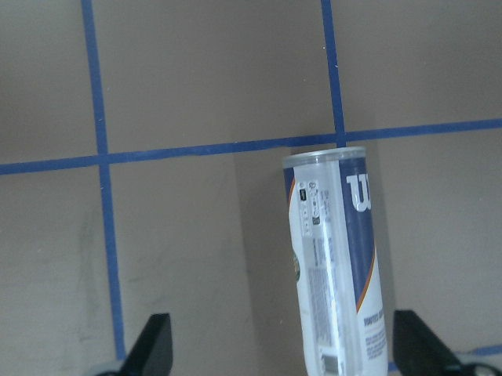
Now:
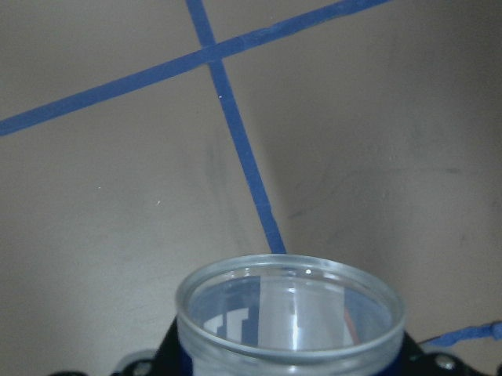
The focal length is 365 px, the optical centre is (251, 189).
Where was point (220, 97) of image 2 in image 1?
[101, 188]
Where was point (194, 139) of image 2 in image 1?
[76, 212]
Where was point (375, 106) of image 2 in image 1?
[204, 217]
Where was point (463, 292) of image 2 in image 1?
[240, 360]
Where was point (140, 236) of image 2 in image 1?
[19, 270]
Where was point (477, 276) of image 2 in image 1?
[252, 350]
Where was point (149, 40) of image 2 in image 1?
[63, 141]
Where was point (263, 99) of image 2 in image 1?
[130, 196]
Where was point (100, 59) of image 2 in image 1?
[26, 145]
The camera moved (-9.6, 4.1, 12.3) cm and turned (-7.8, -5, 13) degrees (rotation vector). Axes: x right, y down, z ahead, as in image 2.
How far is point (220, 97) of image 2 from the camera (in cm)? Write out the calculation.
In image 1: (101, 188)
Lens distortion: small
With the camera's turn undone = (101, 188) rotated by (7.8, 5, -13) degrees = (134, 169)
Shift in x = 134 - 220 = -86 px
Pixels from centre = 134 - 251 = -117 px
Depth = (focal length × move right - pixels from centre × move ahead) / shift = (365 × (-9.6) - (-117) × 12.3) / (-86) = (-3504 - (-1439.1)) / (-86) = -2064.9 / (-86) = 24.0 cm
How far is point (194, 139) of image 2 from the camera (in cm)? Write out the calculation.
In image 1: (76, 212)
Lens distortion: small
With the camera's turn undone = (76, 212) rotated by (7.8, 5, -13) degrees = (118, 196)
Shift in x = 118 - 194 = -76 px
Pixels from centre = 118 - 251 = -133 px
Depth = (focal length × move right - pixels from centre × move ahead) / shift = (365 × (-9.6) - (-133) × 12.3) / (-76) = (-3504 - (-1635.9)) / (-76) = -1868.1 / (-76) = 24.6 cm
